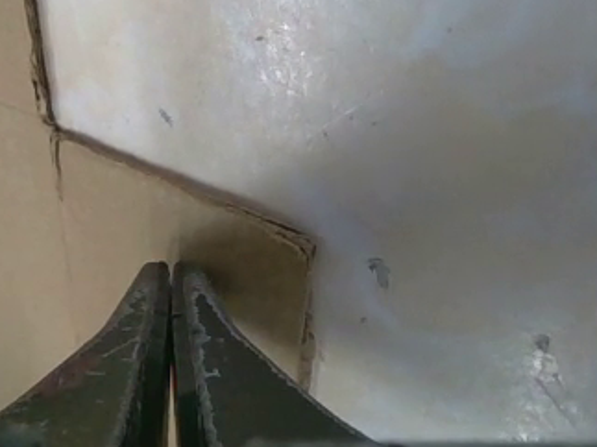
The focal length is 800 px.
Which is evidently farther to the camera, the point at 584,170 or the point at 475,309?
the point at 475,309

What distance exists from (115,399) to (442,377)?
6.7cm

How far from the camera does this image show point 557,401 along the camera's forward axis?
4.99 inches

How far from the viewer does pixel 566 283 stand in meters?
0.12

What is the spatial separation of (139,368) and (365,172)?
1.85 inches

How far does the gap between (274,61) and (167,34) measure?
0.79 inches

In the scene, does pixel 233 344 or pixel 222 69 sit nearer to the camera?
pixel 233 344

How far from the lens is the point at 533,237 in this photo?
114 millimetres

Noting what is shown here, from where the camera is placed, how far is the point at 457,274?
0.12 meters

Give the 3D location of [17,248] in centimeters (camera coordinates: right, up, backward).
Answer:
(-6.6, -0.6, -18.1)

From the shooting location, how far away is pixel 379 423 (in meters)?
0.15

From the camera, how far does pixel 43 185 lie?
0.534 ft

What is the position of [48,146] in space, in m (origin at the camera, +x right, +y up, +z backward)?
(-0.050, 0.015, -0.155)

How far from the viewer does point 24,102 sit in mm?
152

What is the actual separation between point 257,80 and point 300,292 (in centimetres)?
3.9

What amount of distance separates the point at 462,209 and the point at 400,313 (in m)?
0.02

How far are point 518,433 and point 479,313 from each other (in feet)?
0.07

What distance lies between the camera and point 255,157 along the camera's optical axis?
0.430 feet

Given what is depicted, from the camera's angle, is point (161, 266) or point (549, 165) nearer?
point (549, 165)

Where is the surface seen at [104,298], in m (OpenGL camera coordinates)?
(-0.043, -0.016, -0.173)

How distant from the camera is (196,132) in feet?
0.44
